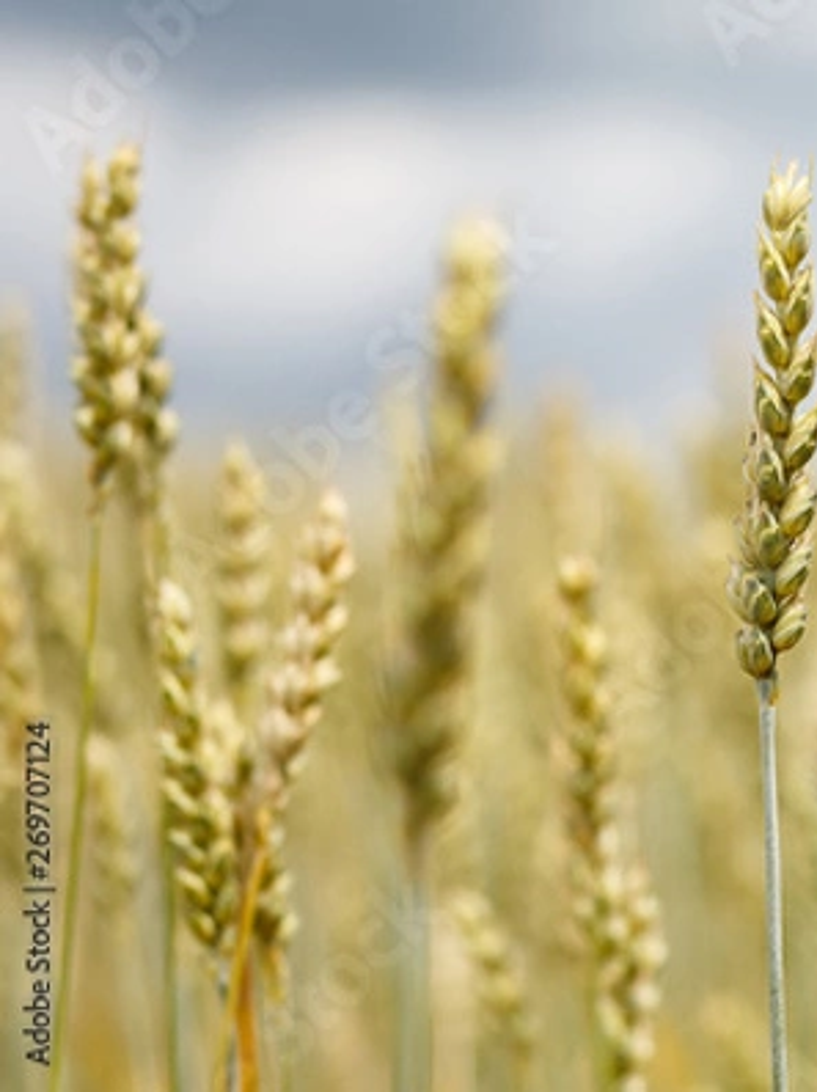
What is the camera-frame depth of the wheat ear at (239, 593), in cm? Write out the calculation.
Edge pixels: (243, 443), (243, 713)
Actual size across the line of sight ≈ 5.4 cm
Apparent size = 713 - 443 = 270 px
Focal length ≈ 4880 px
Depth = focal length × actual size / apparent size = 4880 × 5.4 / 270 = 97.6 cm
